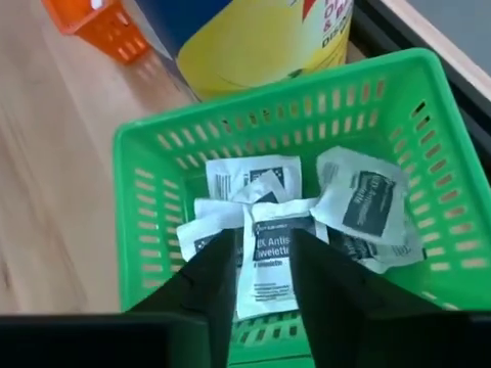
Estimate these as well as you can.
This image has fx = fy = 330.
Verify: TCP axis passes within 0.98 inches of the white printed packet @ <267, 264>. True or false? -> false
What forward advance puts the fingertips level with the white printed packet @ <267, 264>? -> 1.7 inches
